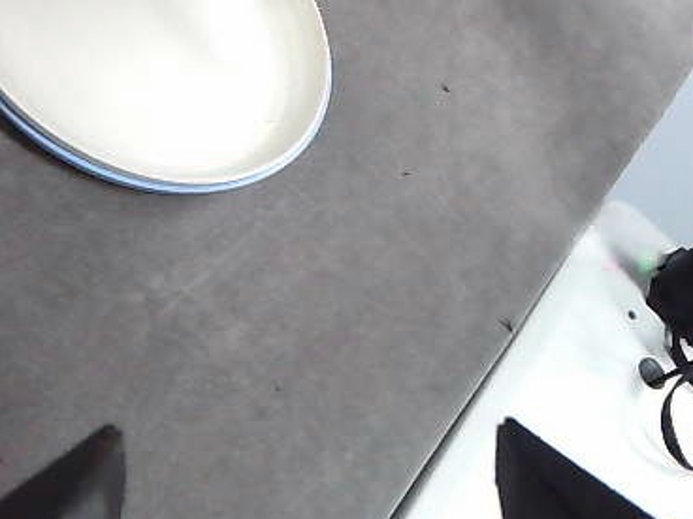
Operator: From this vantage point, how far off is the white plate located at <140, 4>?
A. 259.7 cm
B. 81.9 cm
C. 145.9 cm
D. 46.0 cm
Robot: D. 46.0 cm
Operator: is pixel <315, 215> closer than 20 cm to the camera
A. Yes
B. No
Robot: B. No
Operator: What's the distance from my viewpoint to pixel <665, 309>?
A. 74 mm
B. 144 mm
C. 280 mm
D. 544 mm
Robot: D. 544 mm
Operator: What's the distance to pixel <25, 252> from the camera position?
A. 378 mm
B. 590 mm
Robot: A. 378 mm
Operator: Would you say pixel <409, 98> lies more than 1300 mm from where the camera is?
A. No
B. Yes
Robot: A. No
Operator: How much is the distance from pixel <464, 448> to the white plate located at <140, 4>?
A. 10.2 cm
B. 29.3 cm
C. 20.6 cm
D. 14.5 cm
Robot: B. 29.3 cm
